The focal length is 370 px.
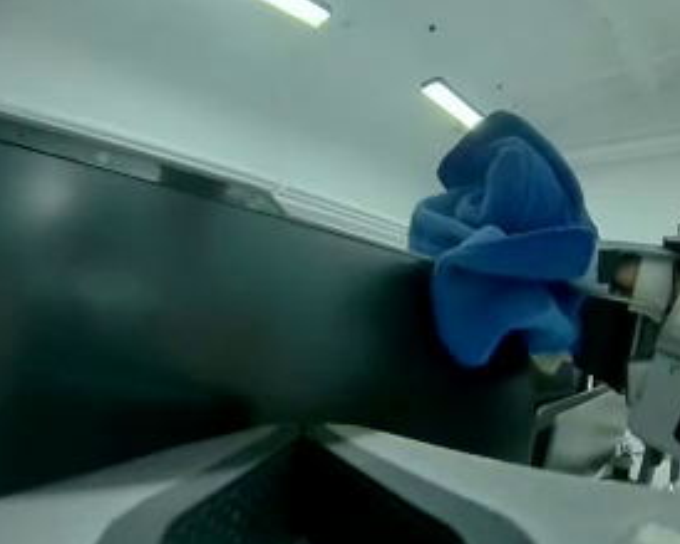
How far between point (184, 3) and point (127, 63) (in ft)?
2.165

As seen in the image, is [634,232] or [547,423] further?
[634,232]

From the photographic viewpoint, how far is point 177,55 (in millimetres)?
2629

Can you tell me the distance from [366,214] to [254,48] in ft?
6.186

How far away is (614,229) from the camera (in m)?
3.069

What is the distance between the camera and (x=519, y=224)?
214 millimetres

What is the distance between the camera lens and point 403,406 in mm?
166

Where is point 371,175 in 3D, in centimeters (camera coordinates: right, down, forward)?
(34.0, -102.3, 389.4)

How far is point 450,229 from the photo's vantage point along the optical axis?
0.743ft

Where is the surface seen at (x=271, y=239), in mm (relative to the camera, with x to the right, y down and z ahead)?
(-24, -11, 131)

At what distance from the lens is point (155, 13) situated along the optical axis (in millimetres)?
2364

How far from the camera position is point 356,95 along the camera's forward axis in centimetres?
340.1

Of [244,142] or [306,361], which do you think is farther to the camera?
[244,142]

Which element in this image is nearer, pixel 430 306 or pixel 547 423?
pixel 430 306

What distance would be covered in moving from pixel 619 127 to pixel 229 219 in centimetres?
415.3

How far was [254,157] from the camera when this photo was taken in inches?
122.59

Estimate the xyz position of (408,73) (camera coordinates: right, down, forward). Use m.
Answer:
(0.649, -1.778, 3.106)

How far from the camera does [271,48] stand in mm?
2825

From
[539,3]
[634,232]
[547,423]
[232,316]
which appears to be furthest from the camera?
[634,232]

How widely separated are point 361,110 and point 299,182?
1038 mm

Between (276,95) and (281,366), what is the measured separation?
3.530 metres

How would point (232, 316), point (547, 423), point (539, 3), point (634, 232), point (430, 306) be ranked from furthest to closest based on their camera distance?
point (634, 232) > point (539, 3) > point (547, 423) > point (430, 306) > point (232, 316)

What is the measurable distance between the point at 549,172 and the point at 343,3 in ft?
9.629
